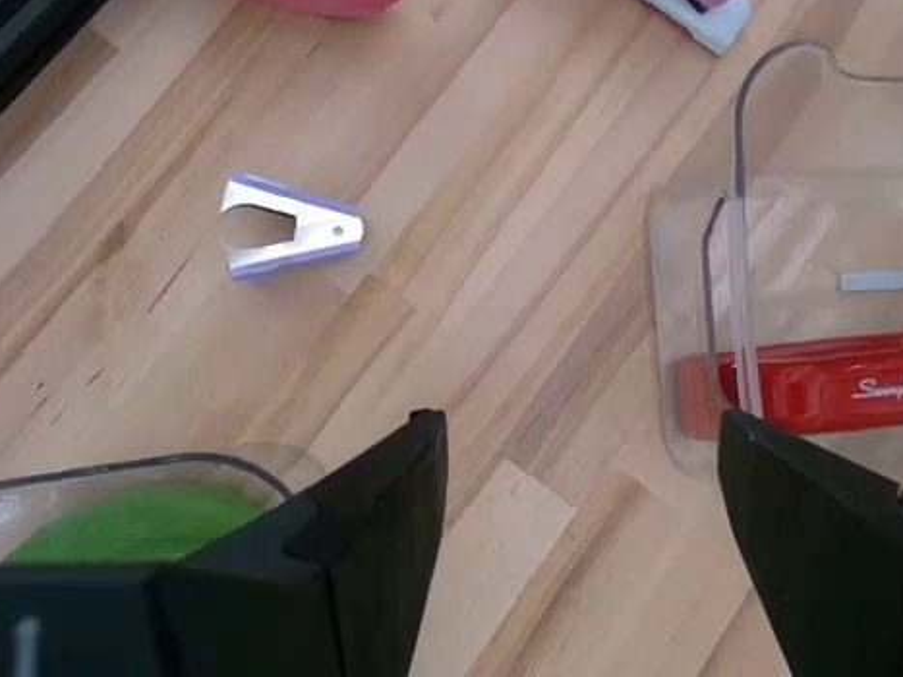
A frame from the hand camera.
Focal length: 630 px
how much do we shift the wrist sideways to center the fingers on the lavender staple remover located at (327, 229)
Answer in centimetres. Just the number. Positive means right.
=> -9.5
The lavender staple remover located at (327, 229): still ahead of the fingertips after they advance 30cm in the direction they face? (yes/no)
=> no
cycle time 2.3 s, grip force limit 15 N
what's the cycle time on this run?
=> The cycle time is 2.3 s.
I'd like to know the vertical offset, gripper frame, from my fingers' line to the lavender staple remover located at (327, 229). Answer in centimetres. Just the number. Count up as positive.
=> 0.8
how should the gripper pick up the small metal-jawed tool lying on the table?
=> Pinch it across its sides, gently
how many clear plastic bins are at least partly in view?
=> Two
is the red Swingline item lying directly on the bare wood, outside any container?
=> No, it's in a clear bin
